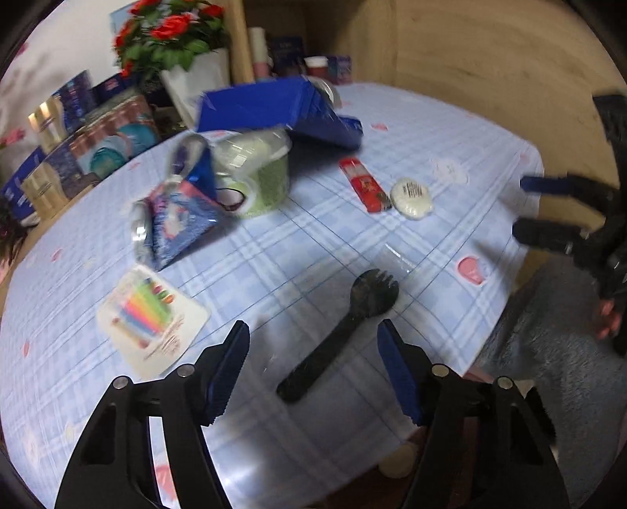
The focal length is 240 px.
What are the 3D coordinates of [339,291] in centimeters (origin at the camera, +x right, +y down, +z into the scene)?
(1.8, 2.0, 15.5)

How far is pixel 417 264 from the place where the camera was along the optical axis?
16.3 cm

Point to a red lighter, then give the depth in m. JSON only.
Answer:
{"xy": [365, 184], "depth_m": 0.211}

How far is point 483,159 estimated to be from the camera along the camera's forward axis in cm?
26.7

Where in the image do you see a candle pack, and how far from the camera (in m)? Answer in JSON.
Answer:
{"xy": [153, 317], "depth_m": 0.148}

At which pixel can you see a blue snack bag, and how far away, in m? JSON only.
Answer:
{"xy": [180, 223], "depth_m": 0.167}

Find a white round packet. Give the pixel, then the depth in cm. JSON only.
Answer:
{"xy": [414, 194], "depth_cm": 19.2}

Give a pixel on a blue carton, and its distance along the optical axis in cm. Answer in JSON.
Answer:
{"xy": [282, 110], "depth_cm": 14.7}

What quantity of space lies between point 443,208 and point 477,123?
0.40 metres

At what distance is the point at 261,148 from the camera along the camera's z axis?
158mm

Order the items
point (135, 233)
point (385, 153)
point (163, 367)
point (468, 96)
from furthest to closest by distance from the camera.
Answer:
point (468, 96)
point (385, 153)
point (135, 233)
point (163, 367)

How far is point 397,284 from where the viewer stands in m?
0.15

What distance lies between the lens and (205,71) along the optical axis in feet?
1.20

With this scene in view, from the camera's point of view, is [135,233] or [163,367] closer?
[163,367]

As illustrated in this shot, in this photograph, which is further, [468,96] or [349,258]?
[468,96]

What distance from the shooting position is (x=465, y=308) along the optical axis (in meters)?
0.14

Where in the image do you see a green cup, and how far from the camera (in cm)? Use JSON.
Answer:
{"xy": [259, 180], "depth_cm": 17.5}

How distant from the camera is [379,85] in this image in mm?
576

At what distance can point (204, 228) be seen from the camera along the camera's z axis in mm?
166

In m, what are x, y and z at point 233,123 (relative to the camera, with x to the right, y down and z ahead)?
(-0.063, -0.110, 0.165)

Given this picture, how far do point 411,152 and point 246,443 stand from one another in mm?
333

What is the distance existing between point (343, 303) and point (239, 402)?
87 millimetres

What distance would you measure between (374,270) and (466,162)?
0.24 m
